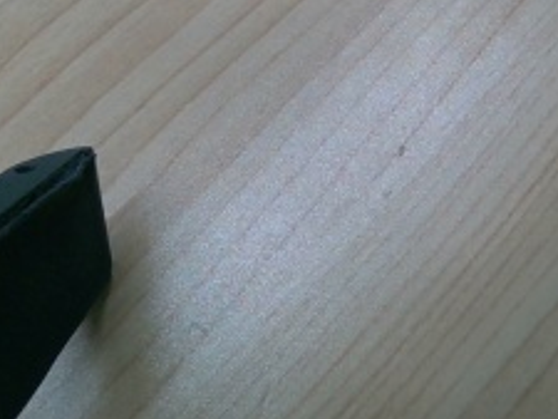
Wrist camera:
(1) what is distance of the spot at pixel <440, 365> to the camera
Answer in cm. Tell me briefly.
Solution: The estimated depth of the spot at pixel <440, 365> from the camera is 9.2 cm.
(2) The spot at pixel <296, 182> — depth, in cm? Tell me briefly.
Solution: From the lens, the spot at pixel <296, 182> is about 10.5 cm away.
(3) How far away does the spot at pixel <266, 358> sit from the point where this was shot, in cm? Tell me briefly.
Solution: The spot at pixel <266, 358> sits 9.5 cm from the camera.
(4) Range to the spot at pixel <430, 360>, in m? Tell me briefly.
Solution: The depth of the spot at pixel <430, 360> is 0.092 m.
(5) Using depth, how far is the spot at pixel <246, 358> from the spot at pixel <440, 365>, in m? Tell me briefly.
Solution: From the spot at pixel <246, 358> to the spot at pixel <440, 365> it is 0.033 m.
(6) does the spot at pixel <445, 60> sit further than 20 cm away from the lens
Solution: No.
